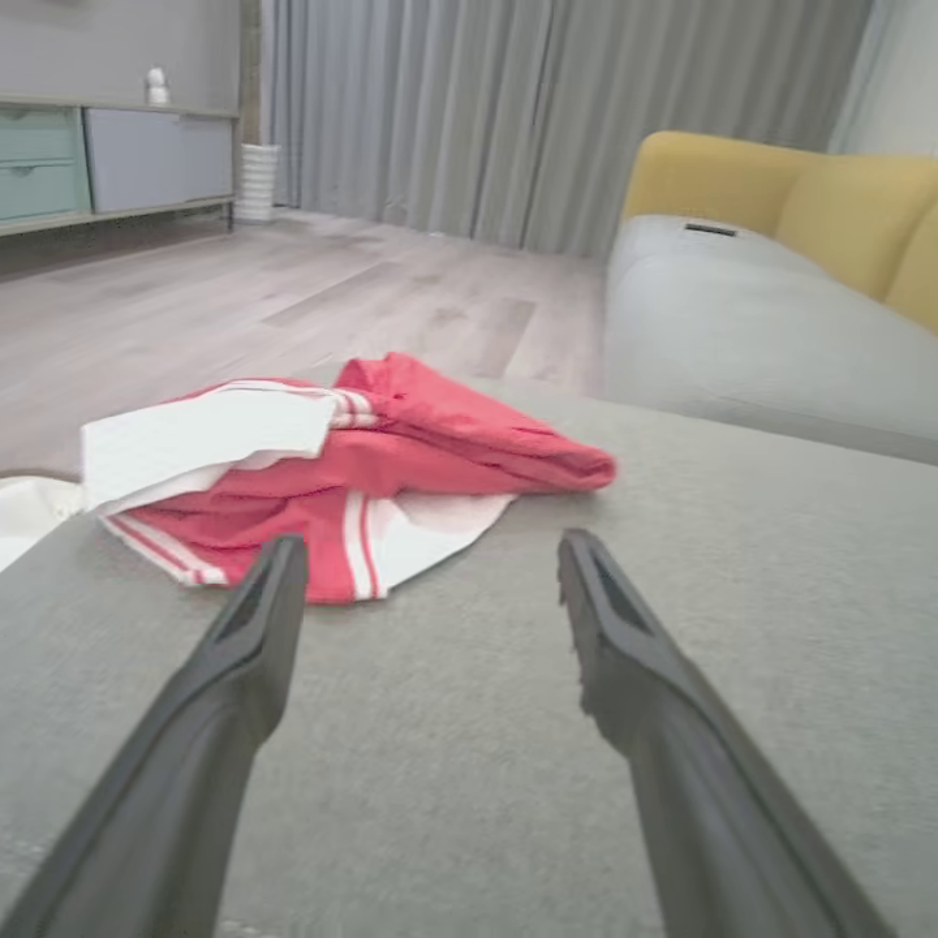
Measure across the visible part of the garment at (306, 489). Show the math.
True span ≈ 24.3 cm
Edge pixels: (106, 525), (574, 442)
Span in pixels = √((574 − 106)² + (525 − 442)²) = 475 px
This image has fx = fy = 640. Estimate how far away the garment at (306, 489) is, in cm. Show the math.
Distance from the camera = focal length × true span ÷ span in pixels = 640 × 24.3 ÷ 475 = 32.7 cm
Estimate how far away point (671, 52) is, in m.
3.23
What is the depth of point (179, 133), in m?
2.46
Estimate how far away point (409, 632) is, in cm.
26.9
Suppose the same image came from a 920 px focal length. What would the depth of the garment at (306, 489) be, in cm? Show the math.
Distance from the camera = focal length × true span ÷ span in pixels = 920 × 24.3 ÷ 475 = 47.1 cm
